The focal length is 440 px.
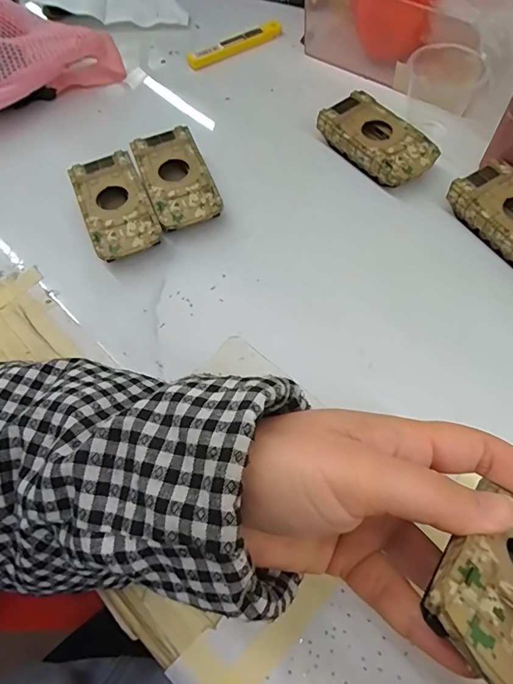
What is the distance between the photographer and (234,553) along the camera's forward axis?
0.464 ft

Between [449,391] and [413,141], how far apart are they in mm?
198

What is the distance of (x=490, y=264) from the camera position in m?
0.321

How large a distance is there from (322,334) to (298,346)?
1.9 cm

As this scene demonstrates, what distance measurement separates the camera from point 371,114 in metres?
0.361

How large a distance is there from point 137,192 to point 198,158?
56 millimetres

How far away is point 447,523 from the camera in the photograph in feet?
0.487

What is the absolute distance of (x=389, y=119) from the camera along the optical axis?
0.358 m

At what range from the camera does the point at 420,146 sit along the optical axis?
34.4 cm

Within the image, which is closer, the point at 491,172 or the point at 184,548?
the point at 184,548

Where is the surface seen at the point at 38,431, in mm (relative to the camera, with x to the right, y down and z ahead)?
(-92, 38, 186)

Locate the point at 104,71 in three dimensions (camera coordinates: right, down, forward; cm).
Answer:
(-14.6, -26.0, 42.3)

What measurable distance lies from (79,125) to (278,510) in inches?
17.63

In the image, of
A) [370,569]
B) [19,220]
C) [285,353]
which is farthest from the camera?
[19,220]

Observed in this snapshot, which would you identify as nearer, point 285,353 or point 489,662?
point 489,662

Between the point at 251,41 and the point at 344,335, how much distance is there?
13.24 inches

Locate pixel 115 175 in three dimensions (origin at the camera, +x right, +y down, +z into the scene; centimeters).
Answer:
(-10.9, -12.8, 34.1)

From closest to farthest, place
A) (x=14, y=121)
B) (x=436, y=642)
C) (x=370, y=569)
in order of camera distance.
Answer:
(x=436, y=642) → (x=370, y=569) → (x=14, y=121)

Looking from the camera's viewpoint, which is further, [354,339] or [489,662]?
[354,339]

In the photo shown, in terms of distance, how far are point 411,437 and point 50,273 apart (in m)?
0.526

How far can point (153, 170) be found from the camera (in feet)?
1.130

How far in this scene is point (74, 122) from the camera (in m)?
0.443

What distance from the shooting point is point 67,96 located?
42.6 centimetres
